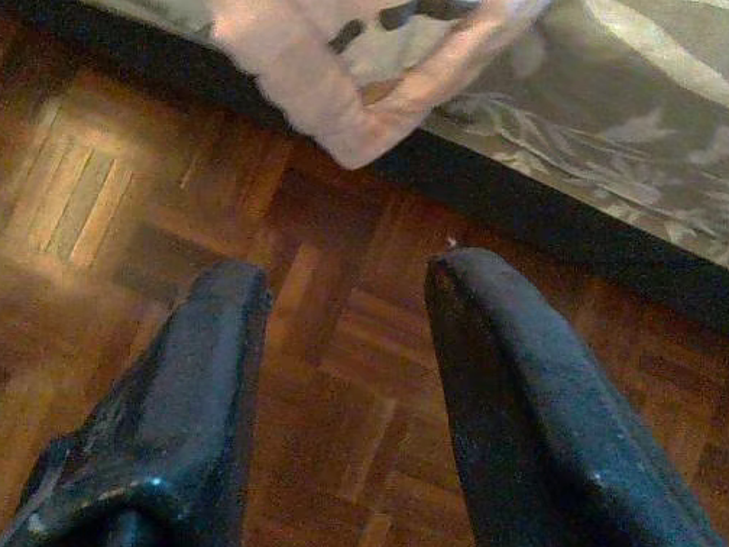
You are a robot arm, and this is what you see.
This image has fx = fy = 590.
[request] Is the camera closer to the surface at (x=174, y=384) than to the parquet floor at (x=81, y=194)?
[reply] yes
